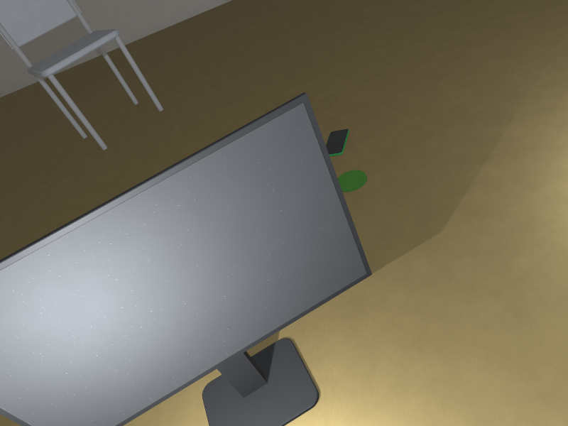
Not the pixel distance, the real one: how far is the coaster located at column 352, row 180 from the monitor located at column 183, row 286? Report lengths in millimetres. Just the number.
730
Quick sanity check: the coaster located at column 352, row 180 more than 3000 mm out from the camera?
No
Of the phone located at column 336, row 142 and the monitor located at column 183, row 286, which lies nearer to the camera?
monitor
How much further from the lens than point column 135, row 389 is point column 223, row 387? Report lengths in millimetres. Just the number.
170
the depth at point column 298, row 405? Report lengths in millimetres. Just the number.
773
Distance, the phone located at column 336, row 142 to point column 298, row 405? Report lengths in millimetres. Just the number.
886
